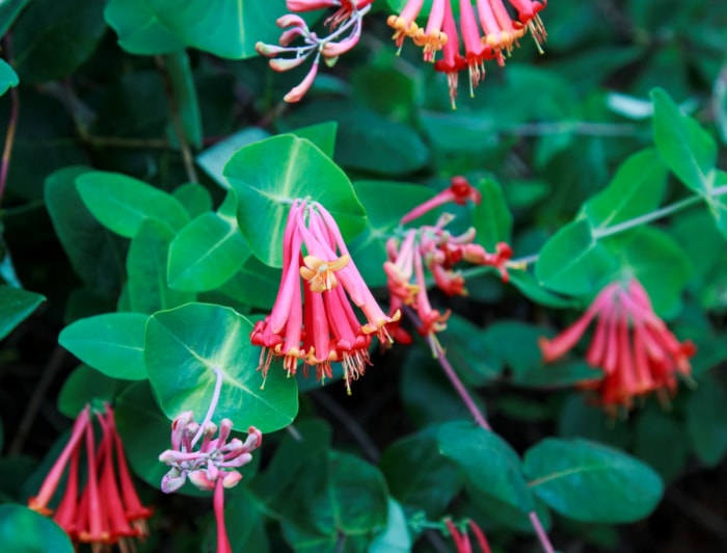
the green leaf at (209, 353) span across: 6.2cm
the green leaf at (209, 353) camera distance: 42.2cm
